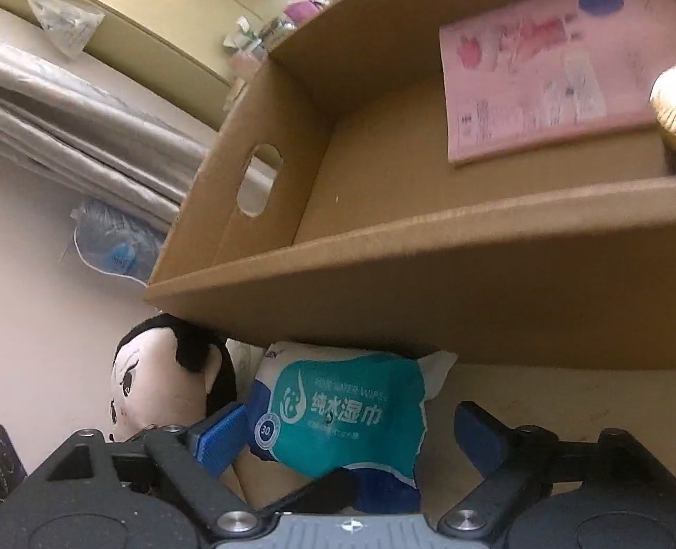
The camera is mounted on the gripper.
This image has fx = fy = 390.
i need the depth for the pink flat package at [545, 72]
Somewhere near 20.8 cm.
Give a pixel on a plush doll, and its distance along the optical axis in centimetres.
[162, 381], 25.8 cm
Report the depth value at point [558, 369].
Maybe 15.4 cm.
